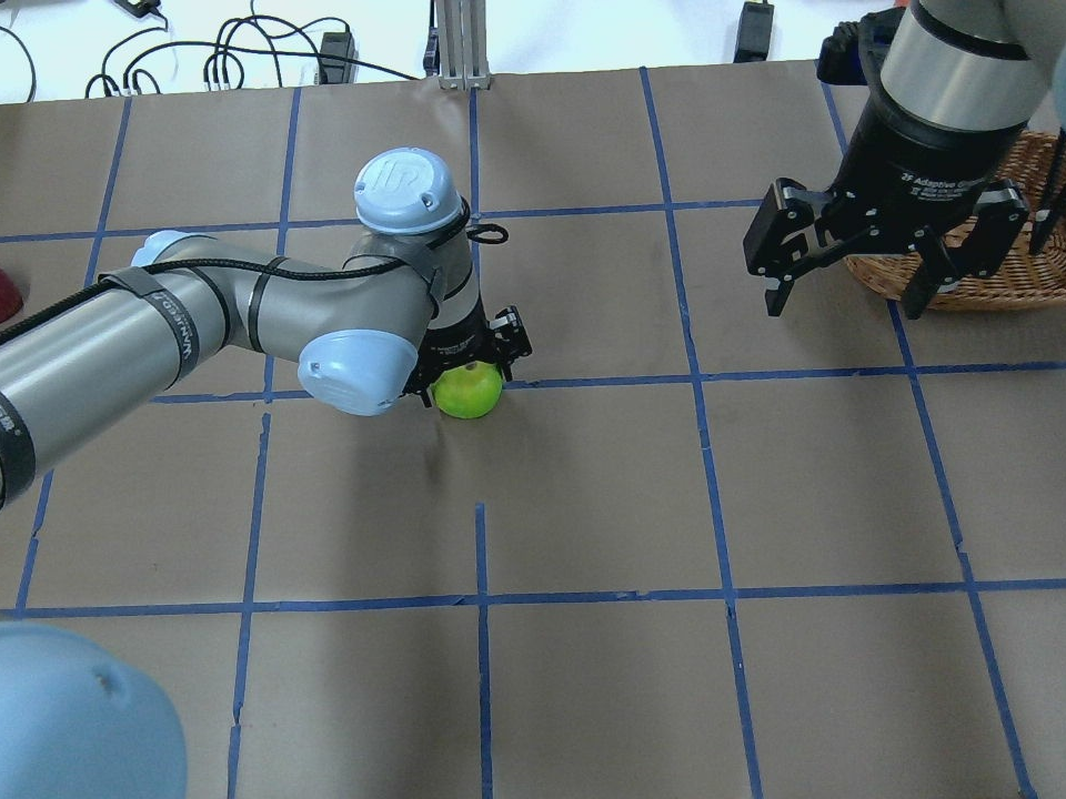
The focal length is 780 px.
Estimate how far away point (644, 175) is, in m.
0.992
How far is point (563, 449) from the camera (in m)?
0.847
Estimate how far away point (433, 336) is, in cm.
69.3
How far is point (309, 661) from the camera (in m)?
0.771
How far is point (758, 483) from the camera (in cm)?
82.2
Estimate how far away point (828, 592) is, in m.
0.770
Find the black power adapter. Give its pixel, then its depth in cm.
(341, 44), 121.2 cm
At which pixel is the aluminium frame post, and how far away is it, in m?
(461, 24), 0.971 m
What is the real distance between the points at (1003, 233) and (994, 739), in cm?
51.2
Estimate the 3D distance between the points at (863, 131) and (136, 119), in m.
0.980
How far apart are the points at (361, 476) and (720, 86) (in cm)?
71.2
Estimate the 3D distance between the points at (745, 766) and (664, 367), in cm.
40.9
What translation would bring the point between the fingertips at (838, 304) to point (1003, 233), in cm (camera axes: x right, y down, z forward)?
5.7, -3.2, -8.3
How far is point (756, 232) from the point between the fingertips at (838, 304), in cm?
10.6
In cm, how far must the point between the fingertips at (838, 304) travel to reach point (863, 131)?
15.2
